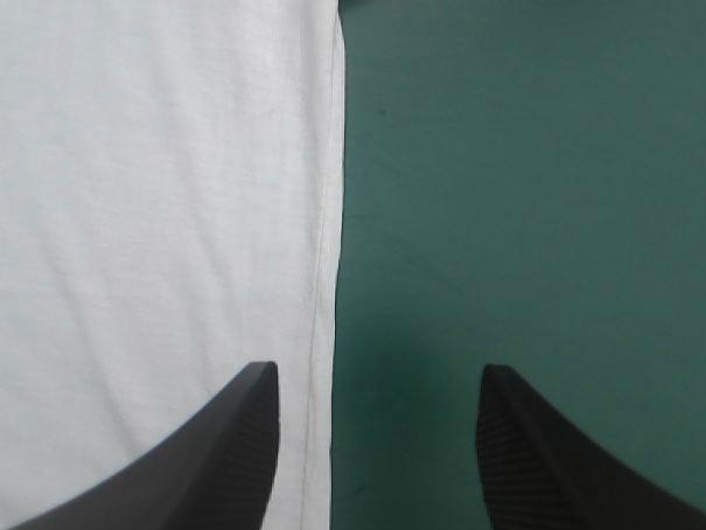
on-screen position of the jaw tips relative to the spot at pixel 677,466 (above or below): above
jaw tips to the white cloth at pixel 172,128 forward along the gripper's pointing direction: 187 millimeters
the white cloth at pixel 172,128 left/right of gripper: left
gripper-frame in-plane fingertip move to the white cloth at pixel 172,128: left by 101 millimeters; up by 29 millimeters
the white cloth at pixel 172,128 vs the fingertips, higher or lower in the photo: higher
